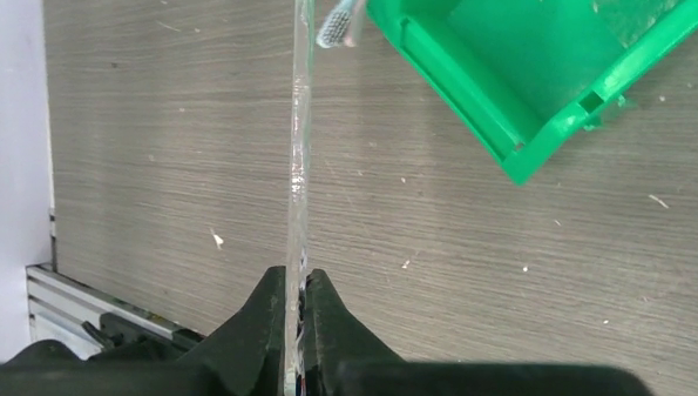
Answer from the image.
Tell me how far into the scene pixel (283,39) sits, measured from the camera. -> 39.4 cm
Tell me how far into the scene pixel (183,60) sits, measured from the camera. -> 46.2 cm
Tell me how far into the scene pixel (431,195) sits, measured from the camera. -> 33.8 cm
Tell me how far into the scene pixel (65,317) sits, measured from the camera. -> 64.2 cm
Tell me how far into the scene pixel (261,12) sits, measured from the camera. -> 40.4 cm
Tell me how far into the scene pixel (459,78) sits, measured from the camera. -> 27.4 cm
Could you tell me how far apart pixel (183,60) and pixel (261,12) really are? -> 10.3 cm
